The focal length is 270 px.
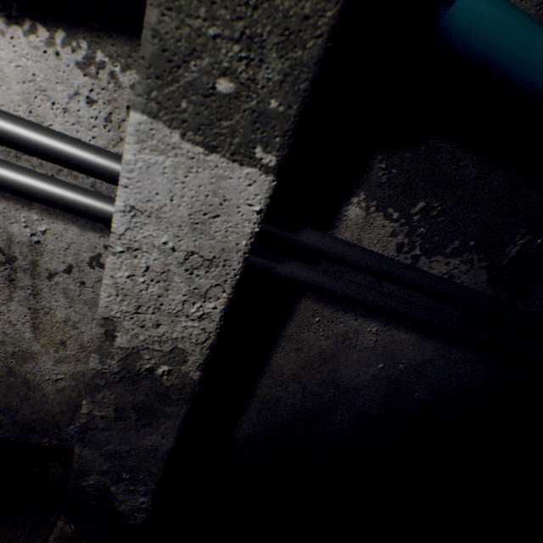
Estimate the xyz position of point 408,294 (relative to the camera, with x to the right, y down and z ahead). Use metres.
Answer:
(0.46, 0.08, 0.91)

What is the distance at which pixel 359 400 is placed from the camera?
1115 millimetres

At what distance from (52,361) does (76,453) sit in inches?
12.1

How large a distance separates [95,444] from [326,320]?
78 centimetres

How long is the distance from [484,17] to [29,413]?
5.44 ft

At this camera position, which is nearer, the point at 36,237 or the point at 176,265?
the point at 176,265

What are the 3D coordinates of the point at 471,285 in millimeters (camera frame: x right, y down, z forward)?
(674, 47, 916)

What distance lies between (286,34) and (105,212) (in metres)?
0.49

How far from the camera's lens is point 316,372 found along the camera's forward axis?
1.03 meters

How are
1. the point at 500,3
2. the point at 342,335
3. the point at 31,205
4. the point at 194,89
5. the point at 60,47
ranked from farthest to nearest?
the point at 342,335, the point at 31,205, the point at 60,47, the point at 500,3, the point at 194,89

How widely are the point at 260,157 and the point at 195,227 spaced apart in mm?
183

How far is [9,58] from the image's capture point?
573 mm

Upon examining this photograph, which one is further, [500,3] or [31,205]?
[31,205]

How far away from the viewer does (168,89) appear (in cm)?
44

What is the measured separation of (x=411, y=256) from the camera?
85 centimetres

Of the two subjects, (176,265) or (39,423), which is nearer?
(176,265)

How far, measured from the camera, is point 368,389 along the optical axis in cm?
109

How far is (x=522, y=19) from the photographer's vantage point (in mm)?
497

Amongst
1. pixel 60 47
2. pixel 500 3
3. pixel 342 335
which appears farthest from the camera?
pixel 342 335

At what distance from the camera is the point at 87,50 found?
58 centimetres

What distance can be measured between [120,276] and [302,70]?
0.51 m

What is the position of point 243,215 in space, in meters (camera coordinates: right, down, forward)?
(-0.05, -0.11, 0.54)

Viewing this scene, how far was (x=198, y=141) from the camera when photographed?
1.55 feet
